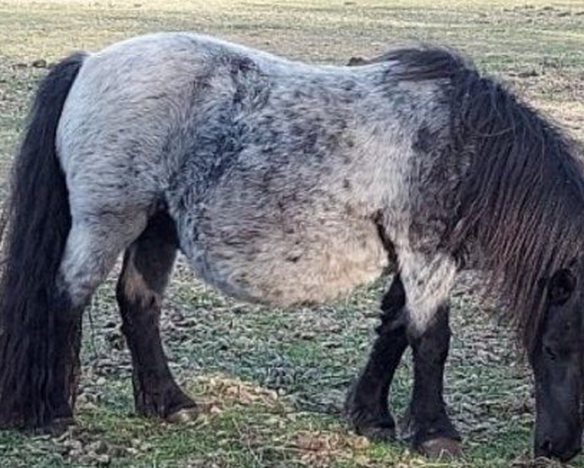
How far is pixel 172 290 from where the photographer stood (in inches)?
317

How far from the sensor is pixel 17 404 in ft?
18.6

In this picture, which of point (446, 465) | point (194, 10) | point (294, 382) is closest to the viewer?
point (446, 465)

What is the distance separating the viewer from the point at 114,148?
5595 mm

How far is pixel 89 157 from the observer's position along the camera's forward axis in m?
5.62

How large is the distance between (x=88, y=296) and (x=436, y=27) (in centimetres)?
1969

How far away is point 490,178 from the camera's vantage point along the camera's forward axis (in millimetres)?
5256

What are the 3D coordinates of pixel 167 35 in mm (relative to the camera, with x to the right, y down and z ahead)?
(-550, -877, 5908)

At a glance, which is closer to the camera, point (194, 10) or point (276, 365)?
point (276, 365)

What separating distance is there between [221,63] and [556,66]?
44.1 ft

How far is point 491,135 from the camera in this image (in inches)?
209

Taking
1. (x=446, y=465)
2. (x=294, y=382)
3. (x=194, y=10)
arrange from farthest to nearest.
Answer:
(x=194, y=10) → (x=294, y=382) → (x=446, y=465)

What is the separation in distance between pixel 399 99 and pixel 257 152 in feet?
2.05

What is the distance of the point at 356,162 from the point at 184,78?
863 millimetres

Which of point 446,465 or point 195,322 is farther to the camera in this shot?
point 195,322

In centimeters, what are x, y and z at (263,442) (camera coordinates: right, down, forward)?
(-12, 88, 559)

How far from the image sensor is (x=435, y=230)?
5302 mm

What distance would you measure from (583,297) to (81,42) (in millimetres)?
16846

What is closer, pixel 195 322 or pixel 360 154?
pixel 360 154

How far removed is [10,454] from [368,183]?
71.7 inches

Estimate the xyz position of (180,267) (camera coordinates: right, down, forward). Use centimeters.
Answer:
(-72, 22, 860)

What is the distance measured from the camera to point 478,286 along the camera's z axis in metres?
5.48

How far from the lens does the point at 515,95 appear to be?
18.3 ft
